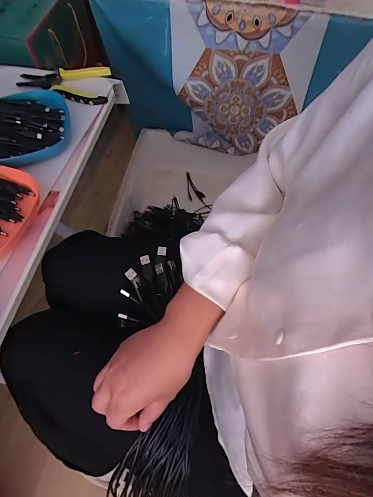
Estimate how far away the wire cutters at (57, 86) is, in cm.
56.1
